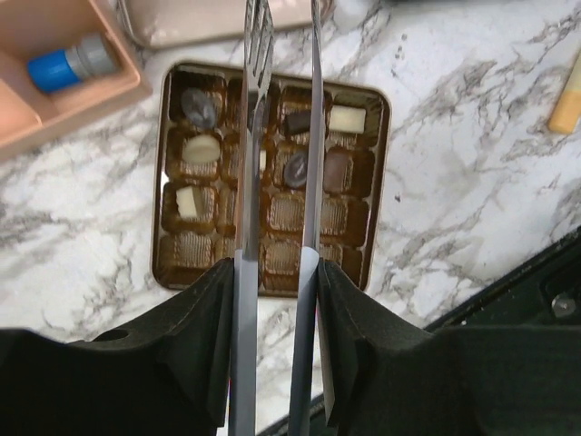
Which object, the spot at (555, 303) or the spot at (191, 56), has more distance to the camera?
The spot at (555, 303).
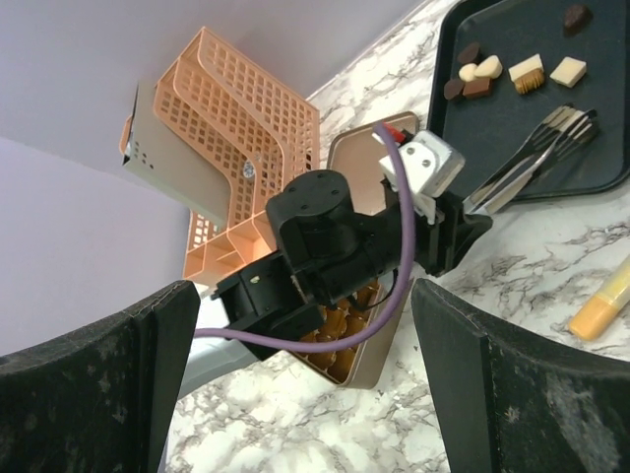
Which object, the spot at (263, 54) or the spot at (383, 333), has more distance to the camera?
The spot at (263, 54).
